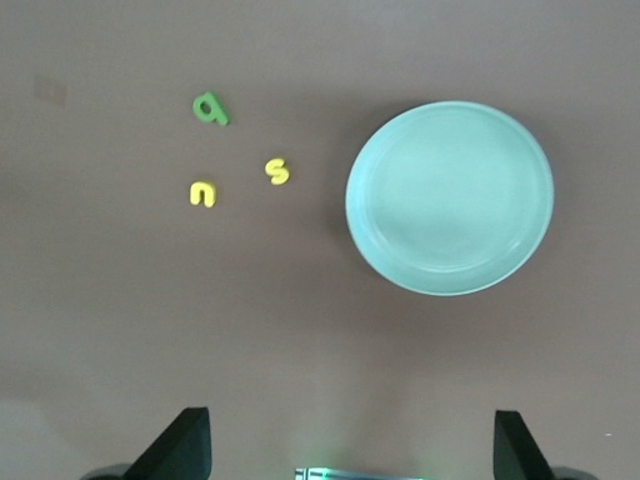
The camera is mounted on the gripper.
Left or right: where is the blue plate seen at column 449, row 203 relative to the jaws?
I'm going with right.
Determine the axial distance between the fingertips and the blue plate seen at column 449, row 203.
I'd say 335 mm.
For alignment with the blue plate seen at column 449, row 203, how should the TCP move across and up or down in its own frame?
The gripper should go 75 mm to the right and 64 mm up.
